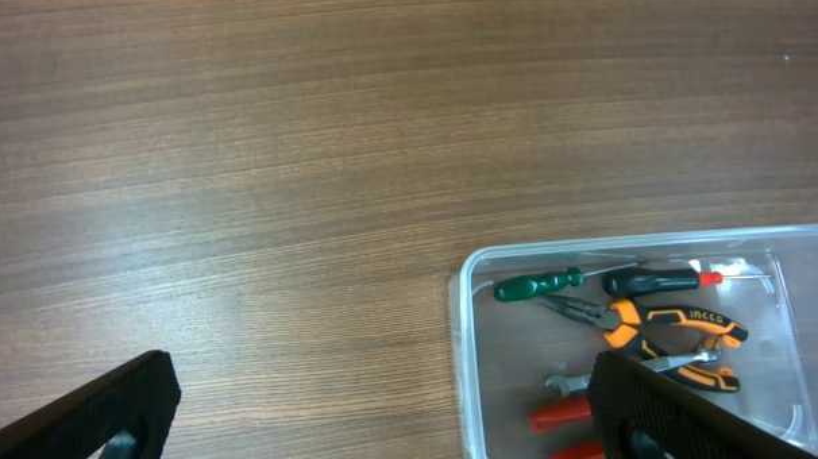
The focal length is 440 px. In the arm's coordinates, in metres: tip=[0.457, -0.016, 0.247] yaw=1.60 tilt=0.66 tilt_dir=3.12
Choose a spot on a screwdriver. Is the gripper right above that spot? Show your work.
Screwdriver: pixel (631, 282)
Where the gripper would land: (371, 327)
Offset right in the image ≈ 0.203 m
Offset up in the image ≈ 0.035 m
Image right, in the arm's axes = (cos(yaw), sin(yaw)) = (cos(1.60), sin(1.60)) = (-0.029, 1.000)
Image up, in the arm's axes = (-sin(yaw), cos(yaw)) = (-1.000, -0.029)
Move = offset right · image right + offset up · image up = 0.203 · (-0.029, 1.000) + 0.035 · (-1.000, -0.029) = (-0.041, 0.202) m
New position = tip + move = (0.457, -0.016) + (-0.041, 0.202) = (0.416, 0.186) m
Distance to move = √((-0.041)² + 0.202²) = 0.206 m
Lined up (within 0.02 m)? 0.206 ≥ 0.02, so no
